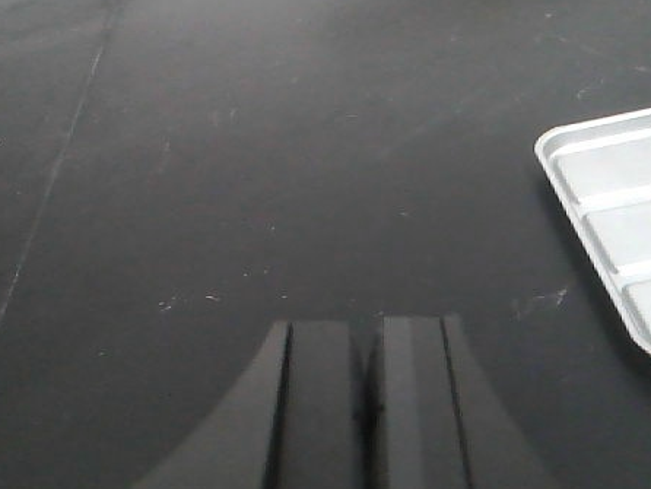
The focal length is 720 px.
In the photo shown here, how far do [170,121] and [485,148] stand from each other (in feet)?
0.677

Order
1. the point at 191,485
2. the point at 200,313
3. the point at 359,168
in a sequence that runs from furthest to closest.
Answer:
the point at 359,168 → the point at 200,313 → the point at 191,485

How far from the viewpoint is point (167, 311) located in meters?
0.329

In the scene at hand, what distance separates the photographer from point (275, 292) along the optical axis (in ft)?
1.056

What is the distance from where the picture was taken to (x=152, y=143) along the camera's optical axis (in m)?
0.443

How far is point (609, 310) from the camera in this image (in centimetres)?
27.2

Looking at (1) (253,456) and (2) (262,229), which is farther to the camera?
(2) (262,229)

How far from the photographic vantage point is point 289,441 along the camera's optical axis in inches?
3.46

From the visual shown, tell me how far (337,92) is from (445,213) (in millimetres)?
141

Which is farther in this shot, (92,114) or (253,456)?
(92,114)

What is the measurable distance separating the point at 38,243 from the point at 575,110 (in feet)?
0.955

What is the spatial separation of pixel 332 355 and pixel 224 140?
338 millimetres

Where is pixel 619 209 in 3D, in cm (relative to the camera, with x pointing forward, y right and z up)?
(30.7, 12.8, 1.5)

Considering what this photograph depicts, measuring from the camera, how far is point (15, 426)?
299mm

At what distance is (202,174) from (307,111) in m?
0.075

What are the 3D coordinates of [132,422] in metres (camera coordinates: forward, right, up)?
(0.288, -0.073, -0.068)

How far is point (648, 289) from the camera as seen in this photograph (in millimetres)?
273

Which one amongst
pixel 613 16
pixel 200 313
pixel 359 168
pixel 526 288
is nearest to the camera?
pixel 526 288

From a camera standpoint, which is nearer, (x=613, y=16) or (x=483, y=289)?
(x=483, y=289)

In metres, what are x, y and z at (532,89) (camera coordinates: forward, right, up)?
(0.393, 0.116, 0.086)

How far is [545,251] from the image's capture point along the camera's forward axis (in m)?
0.302

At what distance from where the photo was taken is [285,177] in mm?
384

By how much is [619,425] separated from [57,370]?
22.3 centimetres
